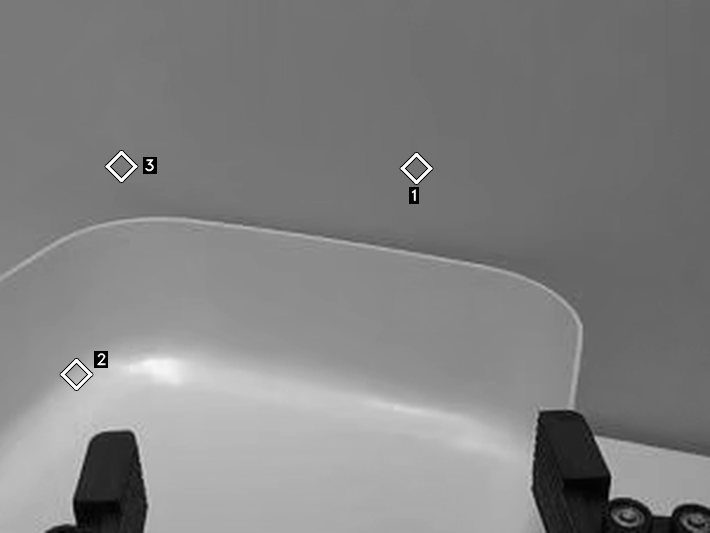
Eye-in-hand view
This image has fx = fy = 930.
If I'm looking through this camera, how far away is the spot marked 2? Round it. Approx. 45 centimetres
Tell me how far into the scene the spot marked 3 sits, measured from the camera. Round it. Approx. 47 centimetres
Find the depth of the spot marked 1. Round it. Approx. 41 centimetres
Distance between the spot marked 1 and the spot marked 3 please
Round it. Approx. 15 centimetres
